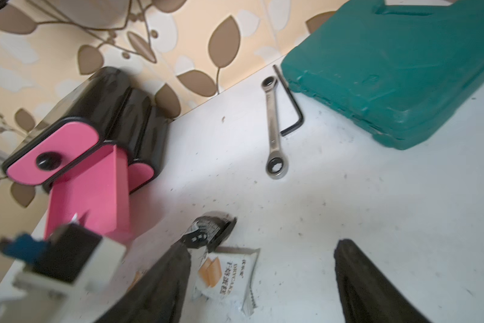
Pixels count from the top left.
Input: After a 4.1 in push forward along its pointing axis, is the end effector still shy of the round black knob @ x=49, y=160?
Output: Yes
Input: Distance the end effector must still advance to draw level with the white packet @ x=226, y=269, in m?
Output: 0.092 m
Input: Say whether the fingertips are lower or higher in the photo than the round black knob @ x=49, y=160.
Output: Lower
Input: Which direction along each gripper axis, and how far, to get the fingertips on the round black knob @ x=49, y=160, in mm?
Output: Left 361 mm; down 96 mm; forward 231 mm
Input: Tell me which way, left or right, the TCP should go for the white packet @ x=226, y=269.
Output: Left
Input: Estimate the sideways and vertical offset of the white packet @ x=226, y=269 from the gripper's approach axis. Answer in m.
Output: Left 0.040 m; down 0.154 m
